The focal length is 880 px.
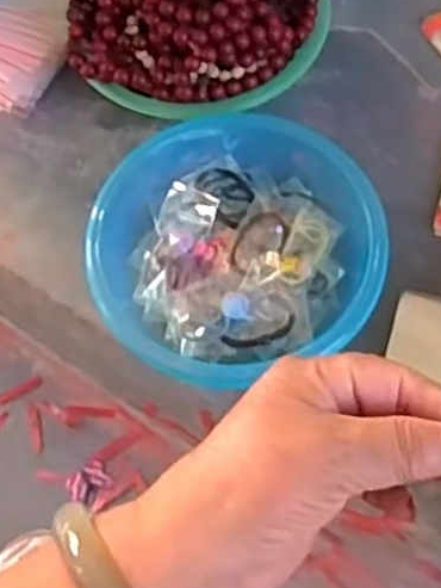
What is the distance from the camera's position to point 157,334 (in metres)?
0.700

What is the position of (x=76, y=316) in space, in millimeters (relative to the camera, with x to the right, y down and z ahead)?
(-119, 17, 734)

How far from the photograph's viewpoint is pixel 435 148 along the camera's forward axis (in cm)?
78.3

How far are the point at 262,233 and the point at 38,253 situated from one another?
199 mm

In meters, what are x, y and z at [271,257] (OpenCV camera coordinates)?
(0.040, -0.030, 0.689)

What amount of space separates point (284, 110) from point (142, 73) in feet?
0.504

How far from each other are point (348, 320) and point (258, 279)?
0.251 ft

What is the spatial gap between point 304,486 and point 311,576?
1.769 ft

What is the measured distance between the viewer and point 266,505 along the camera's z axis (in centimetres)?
31.0

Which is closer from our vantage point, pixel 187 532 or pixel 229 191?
pixel 187 532

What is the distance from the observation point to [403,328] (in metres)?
0.710

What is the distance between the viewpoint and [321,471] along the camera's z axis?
310mm

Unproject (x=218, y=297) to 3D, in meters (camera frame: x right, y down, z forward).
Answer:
(-0.002, 0.001, 0.687)

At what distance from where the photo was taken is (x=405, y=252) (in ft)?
2.392

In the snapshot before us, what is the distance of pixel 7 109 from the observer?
2.605ft

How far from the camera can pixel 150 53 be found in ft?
2.384

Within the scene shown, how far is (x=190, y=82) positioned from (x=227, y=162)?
7.4cm

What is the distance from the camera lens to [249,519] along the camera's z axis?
1.021 feet

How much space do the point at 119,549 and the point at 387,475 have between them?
0.096 m
